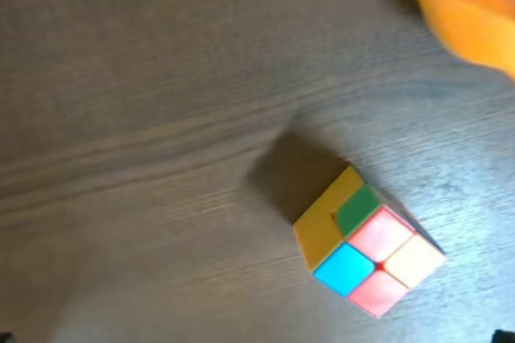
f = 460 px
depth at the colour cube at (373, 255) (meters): 0.219
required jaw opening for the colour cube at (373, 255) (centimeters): 6.8
